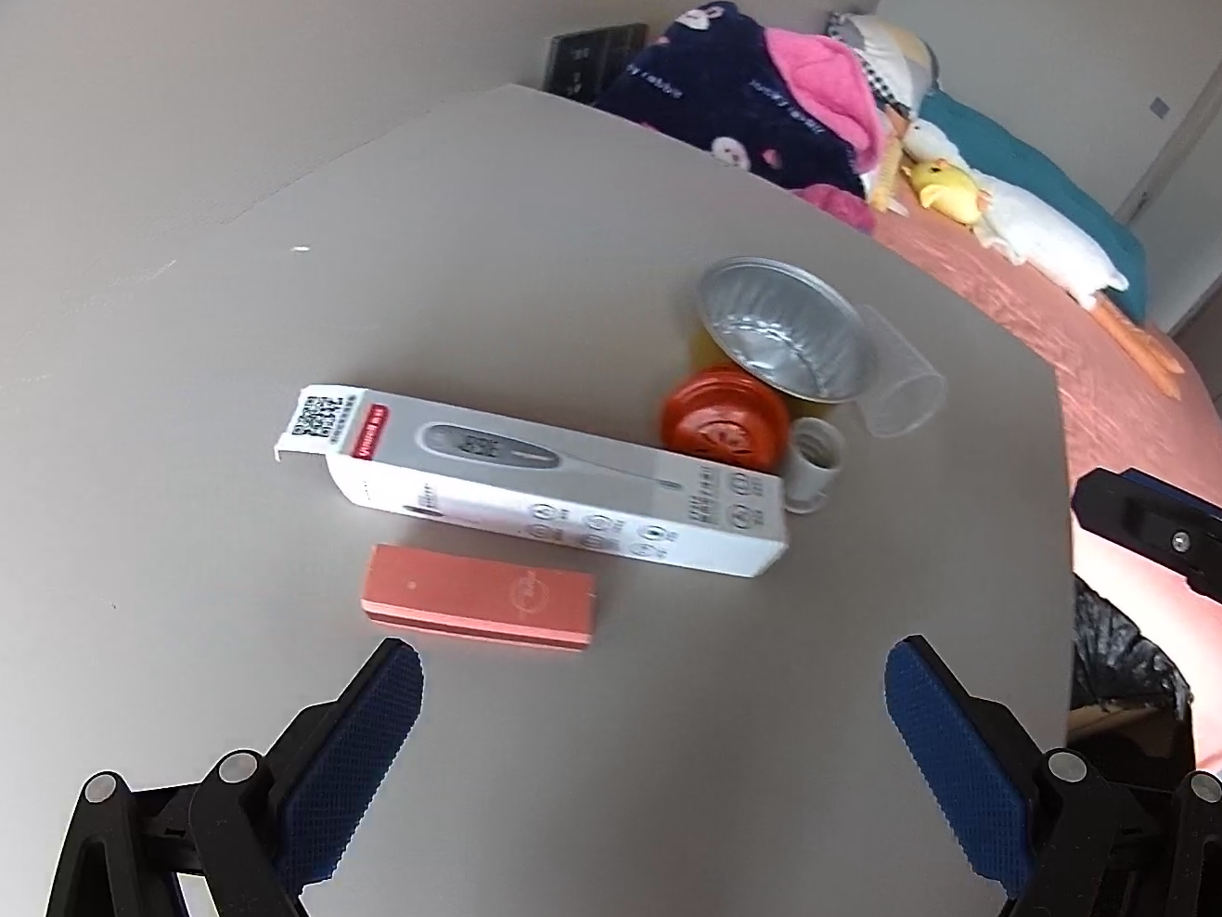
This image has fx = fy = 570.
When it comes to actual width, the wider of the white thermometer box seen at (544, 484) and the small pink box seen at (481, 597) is the white thermometer box.
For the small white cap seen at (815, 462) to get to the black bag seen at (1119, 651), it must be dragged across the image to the right.
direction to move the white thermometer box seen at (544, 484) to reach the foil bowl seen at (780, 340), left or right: right
